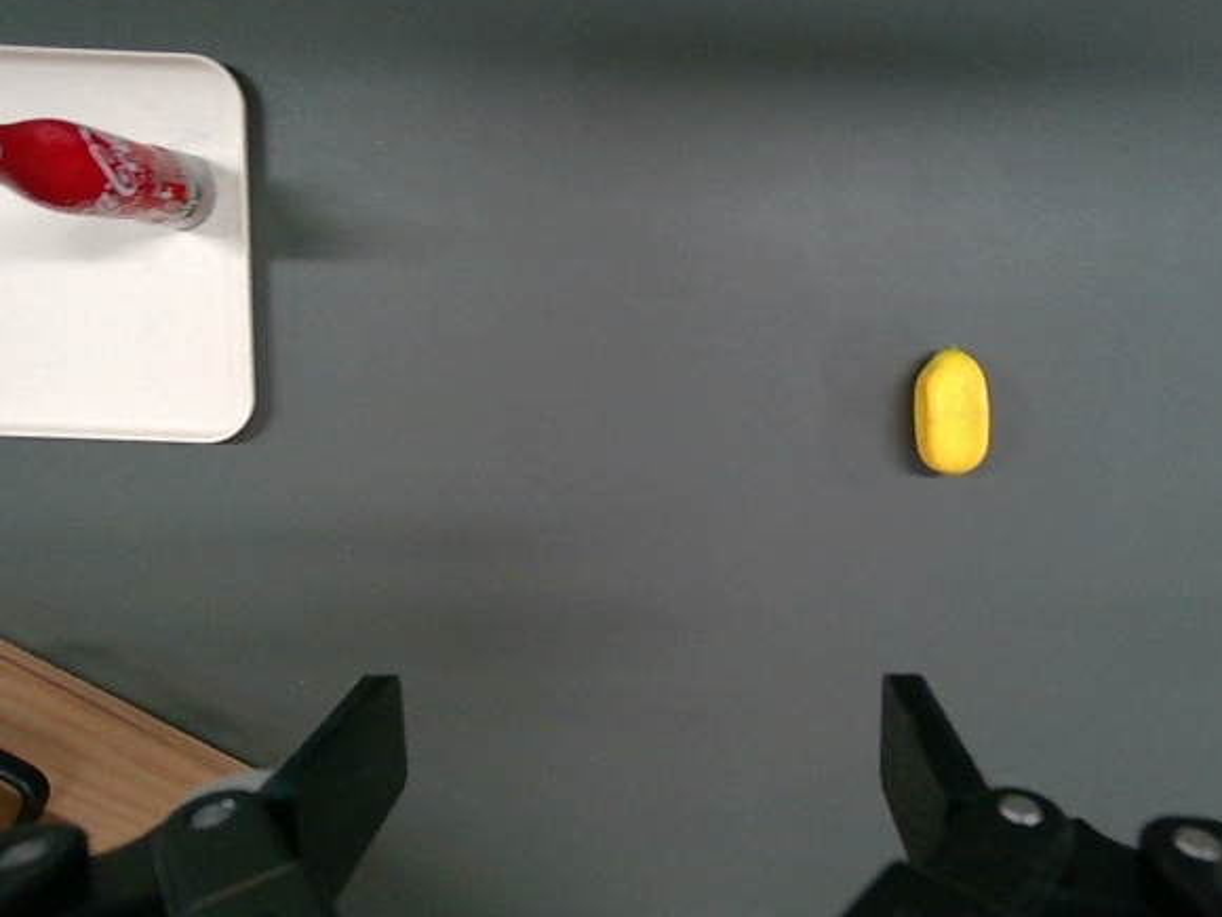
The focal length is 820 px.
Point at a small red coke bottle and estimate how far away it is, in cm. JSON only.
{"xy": [76, 169], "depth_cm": 44.9}
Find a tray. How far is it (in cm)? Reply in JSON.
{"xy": [123, 315], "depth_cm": 57.5}
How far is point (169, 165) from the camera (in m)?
0.525
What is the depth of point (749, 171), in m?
0.571
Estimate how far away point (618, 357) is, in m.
0.586
